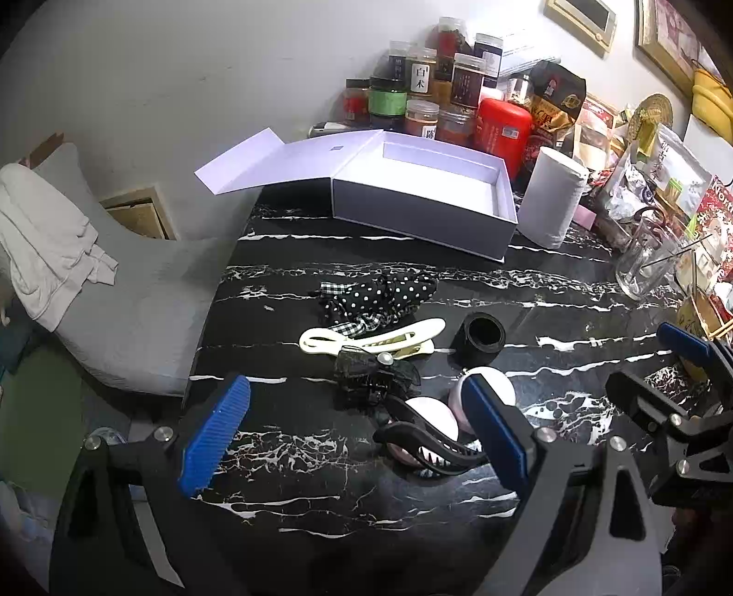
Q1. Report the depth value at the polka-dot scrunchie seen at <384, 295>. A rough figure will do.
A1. 27 cm

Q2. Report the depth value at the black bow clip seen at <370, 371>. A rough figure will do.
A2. 19 cm

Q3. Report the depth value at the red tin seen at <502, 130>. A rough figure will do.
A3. 40 cm

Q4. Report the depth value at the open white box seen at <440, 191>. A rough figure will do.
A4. 42 cm

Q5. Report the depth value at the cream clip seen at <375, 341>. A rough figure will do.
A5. 22 cm

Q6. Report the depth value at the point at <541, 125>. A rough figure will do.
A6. 38 cm

